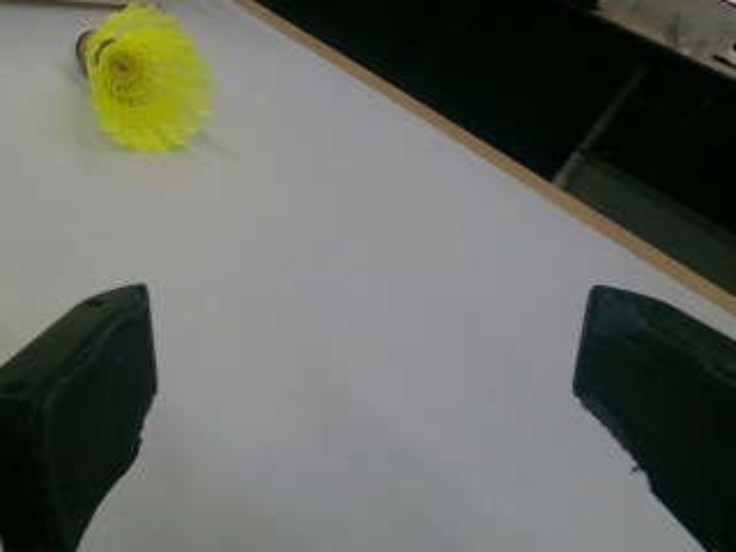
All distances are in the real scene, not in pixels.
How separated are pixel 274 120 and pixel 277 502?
0.884 ft

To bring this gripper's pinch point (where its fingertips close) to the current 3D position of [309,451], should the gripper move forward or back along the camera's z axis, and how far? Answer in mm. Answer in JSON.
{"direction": "forward", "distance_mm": 60}

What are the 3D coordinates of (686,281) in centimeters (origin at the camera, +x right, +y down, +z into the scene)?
(26.8, 0.5, 44.7)

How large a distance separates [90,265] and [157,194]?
0.062 metres

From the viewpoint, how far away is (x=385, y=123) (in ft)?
1.388

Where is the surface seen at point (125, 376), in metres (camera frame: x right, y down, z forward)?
(-0.040, 0.016, 0.079)

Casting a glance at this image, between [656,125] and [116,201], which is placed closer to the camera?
[116,201]

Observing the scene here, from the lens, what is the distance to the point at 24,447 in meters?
0.057

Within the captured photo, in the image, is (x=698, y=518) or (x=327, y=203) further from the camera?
(x=327, y=203)

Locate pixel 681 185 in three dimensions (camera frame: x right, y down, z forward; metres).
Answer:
(0.945, -0.276, 1.601)

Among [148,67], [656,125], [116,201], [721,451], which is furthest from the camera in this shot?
[656,125]

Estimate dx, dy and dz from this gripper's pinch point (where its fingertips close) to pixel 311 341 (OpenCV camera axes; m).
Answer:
(-0.022, 0.021, 0.098)

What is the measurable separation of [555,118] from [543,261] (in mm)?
1403

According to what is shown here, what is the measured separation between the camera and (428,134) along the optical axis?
0.438 meters

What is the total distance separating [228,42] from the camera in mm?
432

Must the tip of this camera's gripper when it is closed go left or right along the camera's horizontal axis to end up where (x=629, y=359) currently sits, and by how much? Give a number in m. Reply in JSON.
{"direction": "right", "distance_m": 0.044}

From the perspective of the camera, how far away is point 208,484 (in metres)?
0.151

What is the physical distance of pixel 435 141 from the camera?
0.432m

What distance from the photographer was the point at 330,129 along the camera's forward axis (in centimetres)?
37.4

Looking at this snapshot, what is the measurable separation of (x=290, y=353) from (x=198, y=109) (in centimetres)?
16.1

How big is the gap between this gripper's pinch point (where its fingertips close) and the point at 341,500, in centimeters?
8.6

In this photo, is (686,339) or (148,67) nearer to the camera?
(686,339)

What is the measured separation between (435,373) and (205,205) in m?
0.140

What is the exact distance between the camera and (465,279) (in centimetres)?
29.0

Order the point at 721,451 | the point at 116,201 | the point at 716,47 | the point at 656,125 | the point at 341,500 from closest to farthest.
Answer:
the point at 721,451 < the point at 341,500 < the point at 116,201 < the point at 716,47 < the point at 656,125

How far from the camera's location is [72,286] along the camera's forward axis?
183mm

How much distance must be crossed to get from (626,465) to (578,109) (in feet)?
5.025
